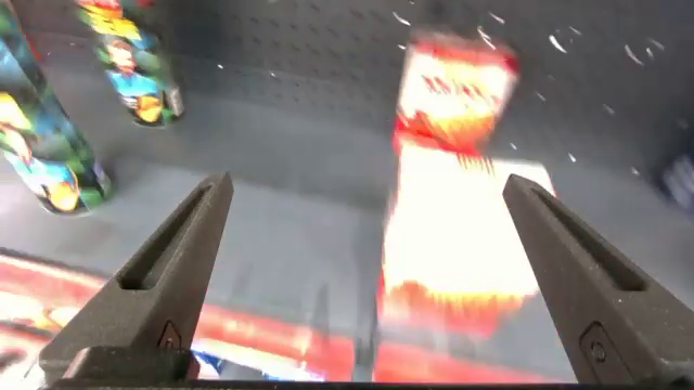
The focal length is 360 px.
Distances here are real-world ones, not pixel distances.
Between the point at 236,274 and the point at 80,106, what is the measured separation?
0.338 m

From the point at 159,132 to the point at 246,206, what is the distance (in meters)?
0.170

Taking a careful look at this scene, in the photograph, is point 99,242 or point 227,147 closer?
point 99,242

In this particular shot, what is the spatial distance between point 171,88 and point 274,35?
0.472ft

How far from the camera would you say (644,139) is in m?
0.425

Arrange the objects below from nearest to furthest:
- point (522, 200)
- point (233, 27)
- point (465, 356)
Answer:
point (522, 200) → point (465, 356) → point (233, 27)

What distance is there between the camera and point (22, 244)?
33.2cm

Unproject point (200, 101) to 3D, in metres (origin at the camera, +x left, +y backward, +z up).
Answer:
(0.199, -0.486, 0.127)

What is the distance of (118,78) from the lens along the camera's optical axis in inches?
15.62

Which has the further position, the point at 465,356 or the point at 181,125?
the point at 181,125

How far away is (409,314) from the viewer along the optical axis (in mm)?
306

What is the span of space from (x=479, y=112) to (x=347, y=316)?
275mm

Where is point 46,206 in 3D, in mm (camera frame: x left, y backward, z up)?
(299, -352, -13)

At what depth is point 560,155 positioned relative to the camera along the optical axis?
1.482ft

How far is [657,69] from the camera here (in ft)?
1.236

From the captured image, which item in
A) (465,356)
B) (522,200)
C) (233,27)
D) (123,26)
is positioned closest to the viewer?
(522,200)

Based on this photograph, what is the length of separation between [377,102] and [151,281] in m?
0.434

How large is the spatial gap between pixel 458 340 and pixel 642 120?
35.1 cm

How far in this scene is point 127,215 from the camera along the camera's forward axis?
36.0cm

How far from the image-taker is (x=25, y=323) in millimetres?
288

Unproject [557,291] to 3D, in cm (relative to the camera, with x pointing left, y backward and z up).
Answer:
(-5.7, -9.4, -2.6)

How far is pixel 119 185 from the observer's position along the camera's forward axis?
1.256 ft

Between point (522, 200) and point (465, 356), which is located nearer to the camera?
point (522, 200)
